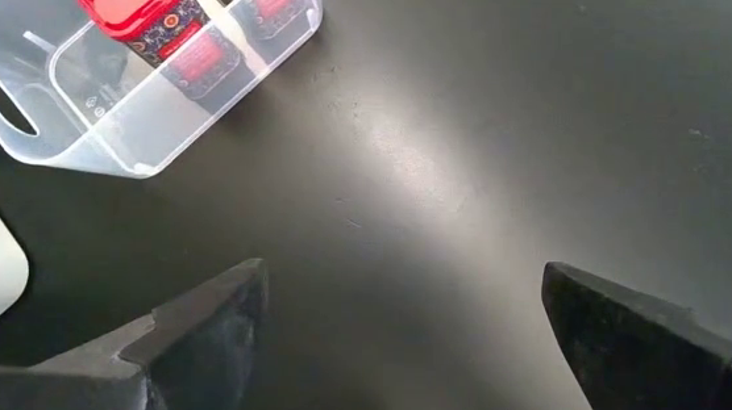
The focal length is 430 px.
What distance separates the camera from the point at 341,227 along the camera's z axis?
26.1 centimetres

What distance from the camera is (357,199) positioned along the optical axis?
0.862 feet

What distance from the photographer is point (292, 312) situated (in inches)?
10.06

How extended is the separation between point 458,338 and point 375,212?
0.287 ft

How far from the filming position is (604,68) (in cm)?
26.4

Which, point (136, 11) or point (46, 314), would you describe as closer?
point (136, 11)

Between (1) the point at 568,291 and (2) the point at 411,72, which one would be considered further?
(2) the point at 411,72

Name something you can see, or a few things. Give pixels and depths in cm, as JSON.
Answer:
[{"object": "black table", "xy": [403, 150], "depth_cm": 26.5}]

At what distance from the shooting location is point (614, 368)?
0.08m

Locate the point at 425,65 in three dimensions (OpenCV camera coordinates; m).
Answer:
(0.038, -0.089, 0.272)

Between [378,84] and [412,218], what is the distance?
8.8 cm

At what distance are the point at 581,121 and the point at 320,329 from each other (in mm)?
201

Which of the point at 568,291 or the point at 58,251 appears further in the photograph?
the point at 58,251

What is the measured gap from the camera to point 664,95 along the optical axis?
0.848 ft

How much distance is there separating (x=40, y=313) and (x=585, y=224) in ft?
1.11

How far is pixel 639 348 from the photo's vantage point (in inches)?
2.92

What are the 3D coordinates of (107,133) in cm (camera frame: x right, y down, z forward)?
(-12.4, -3.4, 20.5)

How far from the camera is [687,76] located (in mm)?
259
